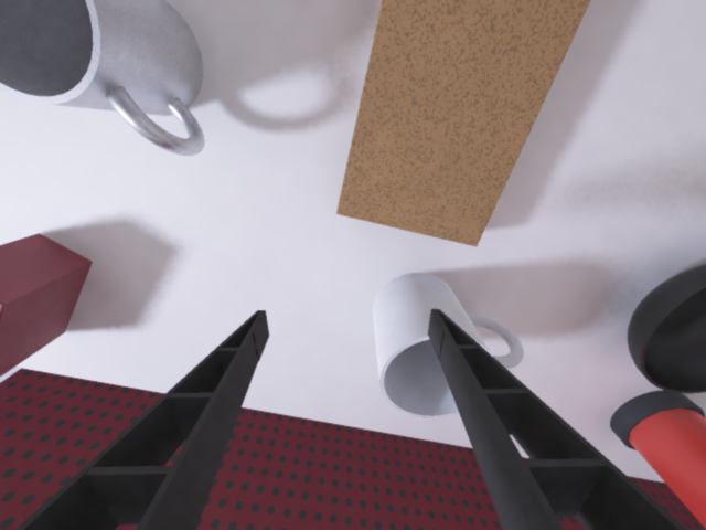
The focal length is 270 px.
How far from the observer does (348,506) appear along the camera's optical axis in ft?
1.228

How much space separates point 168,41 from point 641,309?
1.351ft

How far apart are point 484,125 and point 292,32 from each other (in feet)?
0.465

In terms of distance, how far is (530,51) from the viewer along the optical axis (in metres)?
0.160

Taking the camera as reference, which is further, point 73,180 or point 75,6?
point 73,180

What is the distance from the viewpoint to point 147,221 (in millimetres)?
241

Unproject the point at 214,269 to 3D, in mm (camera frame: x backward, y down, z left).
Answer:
(-261, 5, 132)

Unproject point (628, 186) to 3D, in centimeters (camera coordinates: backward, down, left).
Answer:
(-22.5, -6.5, -22.6)

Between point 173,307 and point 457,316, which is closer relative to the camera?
point 457,316

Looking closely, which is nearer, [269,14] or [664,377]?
[269,14]

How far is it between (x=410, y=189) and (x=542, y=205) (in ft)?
0.411

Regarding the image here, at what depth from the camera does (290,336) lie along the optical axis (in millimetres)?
294

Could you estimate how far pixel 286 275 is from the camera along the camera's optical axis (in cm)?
26.3

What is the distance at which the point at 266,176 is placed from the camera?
0.224 m

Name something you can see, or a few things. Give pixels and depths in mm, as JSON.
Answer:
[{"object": "mug", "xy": [418, 362], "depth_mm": 265}, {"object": "box", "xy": [450, 109], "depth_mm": 173}, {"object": "block", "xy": [36, 295], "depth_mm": 217}, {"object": "bowl", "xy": [675, 336], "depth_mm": 285}]

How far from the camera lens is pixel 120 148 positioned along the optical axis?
0.216m

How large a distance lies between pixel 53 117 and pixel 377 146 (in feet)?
0.805

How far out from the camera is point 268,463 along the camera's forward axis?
0.395m
